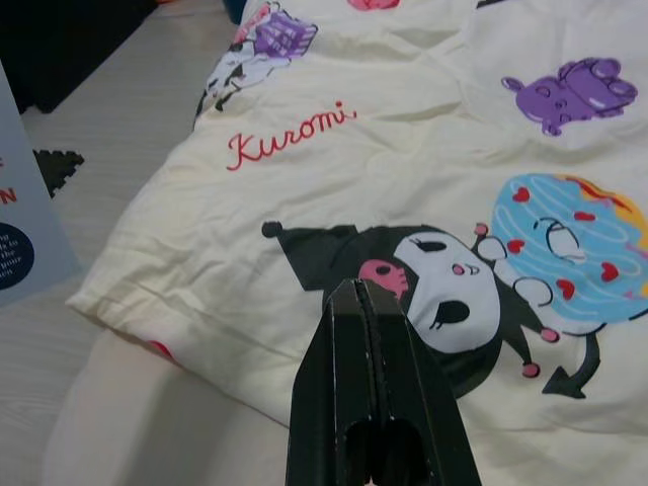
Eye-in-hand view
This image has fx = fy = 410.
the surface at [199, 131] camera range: 0.48 metres
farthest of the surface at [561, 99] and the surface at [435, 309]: the surface at [561, 99]
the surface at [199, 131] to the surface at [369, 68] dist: 0.21 metres
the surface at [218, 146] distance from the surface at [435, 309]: 0.29 metres
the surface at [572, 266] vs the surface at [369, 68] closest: the surface at [572, 266]
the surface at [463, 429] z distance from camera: 0.07 metres
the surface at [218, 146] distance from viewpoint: 0.45 metres
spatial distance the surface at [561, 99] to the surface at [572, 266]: 0.20 metres
